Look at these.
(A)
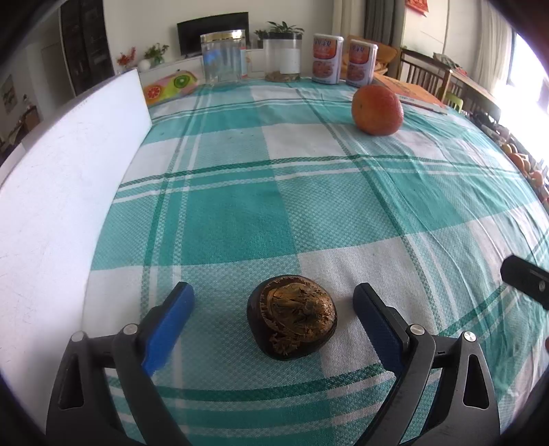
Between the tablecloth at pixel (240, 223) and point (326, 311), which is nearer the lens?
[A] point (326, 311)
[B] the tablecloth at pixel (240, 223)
[A]
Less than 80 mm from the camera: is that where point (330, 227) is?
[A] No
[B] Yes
[A]
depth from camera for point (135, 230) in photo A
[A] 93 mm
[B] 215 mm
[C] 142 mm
[C]
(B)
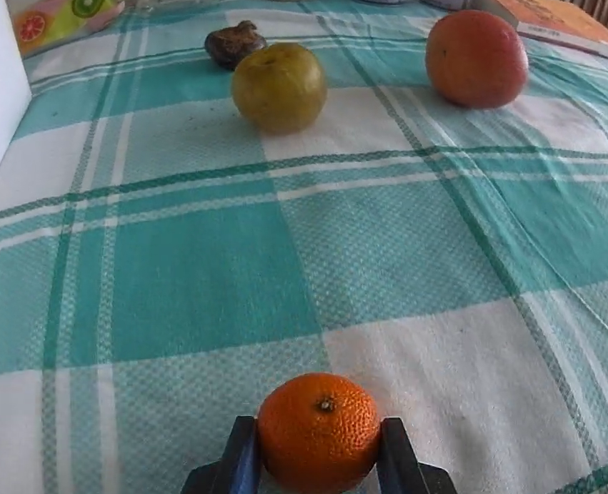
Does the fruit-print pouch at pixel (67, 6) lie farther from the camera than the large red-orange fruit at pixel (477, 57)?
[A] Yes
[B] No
[A]
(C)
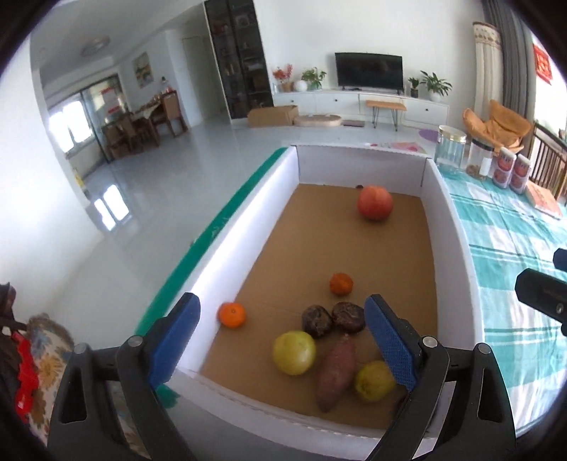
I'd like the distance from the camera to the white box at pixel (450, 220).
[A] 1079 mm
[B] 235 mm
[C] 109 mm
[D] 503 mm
[B]
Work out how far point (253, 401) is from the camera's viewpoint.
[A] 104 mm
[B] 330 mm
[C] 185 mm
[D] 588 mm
[C]
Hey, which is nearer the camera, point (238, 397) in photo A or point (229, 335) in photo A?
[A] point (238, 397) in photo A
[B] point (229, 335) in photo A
[A]
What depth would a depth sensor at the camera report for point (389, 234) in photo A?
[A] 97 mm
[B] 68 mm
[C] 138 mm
[C]
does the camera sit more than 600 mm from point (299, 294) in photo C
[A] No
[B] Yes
[A]
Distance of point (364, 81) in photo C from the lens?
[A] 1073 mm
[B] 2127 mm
[B]
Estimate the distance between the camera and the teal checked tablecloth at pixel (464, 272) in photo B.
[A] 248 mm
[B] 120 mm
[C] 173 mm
[C]
